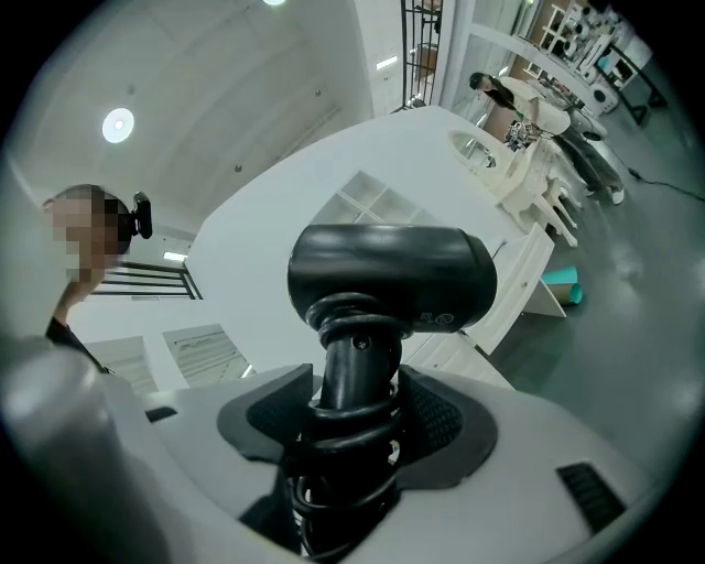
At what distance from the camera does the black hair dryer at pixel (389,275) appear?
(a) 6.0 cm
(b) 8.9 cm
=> b
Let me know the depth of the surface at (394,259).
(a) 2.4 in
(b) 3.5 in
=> b
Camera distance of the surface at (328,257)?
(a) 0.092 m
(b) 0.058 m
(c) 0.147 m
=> a
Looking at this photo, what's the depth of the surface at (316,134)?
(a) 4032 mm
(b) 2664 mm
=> a
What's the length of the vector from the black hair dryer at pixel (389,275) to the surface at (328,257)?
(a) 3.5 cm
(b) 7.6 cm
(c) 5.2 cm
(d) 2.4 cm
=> a
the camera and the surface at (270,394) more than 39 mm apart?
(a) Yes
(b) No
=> a
